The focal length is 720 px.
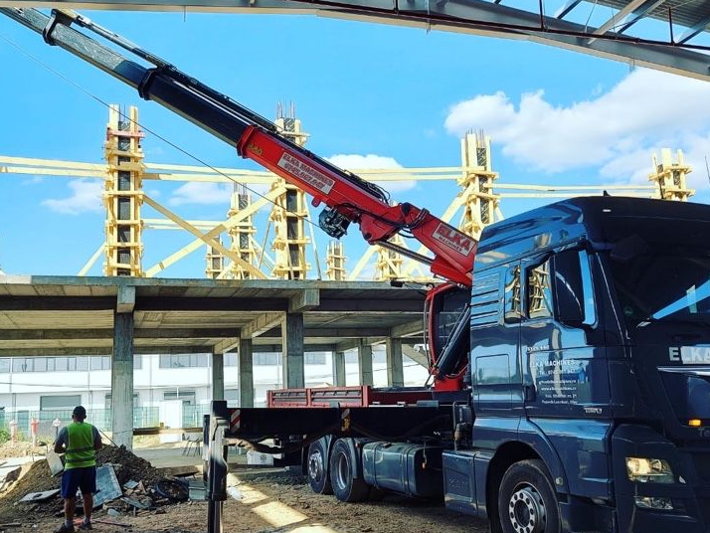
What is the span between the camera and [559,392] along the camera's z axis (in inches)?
244

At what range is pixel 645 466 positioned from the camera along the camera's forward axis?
18.0 feet

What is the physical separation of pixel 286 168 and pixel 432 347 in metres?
4.08

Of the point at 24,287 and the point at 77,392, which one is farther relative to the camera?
the point at 77,392

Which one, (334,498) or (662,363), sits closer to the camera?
(662,363)

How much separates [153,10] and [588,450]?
7.16 metres

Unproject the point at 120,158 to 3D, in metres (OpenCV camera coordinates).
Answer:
(-6.09, -2.80, 18.51)

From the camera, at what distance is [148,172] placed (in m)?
19.3

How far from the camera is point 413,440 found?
9925 mm

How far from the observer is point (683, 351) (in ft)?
19.0

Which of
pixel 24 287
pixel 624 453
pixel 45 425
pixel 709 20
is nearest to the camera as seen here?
pixel 624 453

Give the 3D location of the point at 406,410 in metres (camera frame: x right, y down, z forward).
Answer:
(0.70, 1.99, 9.83)

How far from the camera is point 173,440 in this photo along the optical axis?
1518 inches

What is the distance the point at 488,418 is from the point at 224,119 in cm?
777

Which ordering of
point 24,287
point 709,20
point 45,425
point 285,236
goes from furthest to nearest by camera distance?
point 45,425, point 285,236, point 24,287, point 709,20

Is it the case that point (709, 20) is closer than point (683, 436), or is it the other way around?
point (683, 436)

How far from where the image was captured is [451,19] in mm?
9678

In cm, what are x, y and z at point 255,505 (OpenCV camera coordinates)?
(-157, 376, 1099)

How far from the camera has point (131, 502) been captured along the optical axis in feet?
36.8

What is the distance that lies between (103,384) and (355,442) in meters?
51.1

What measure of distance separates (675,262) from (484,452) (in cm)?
257

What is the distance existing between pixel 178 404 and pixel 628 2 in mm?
48622

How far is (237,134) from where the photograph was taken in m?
12.6
